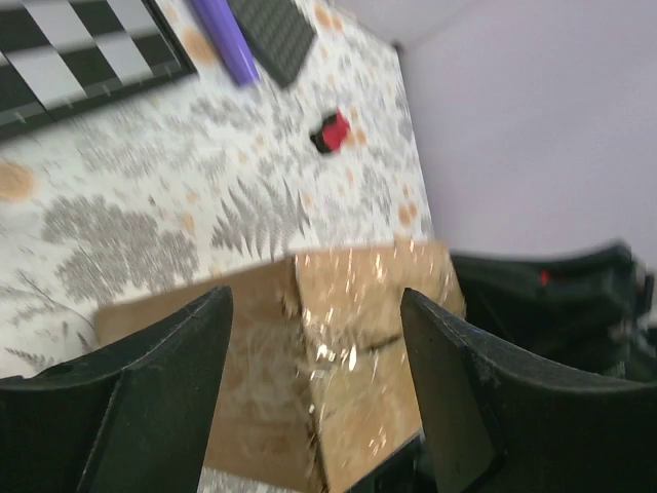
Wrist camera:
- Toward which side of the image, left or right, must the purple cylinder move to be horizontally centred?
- right
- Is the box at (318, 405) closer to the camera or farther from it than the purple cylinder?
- closer
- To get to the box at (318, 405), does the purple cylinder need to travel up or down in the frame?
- down
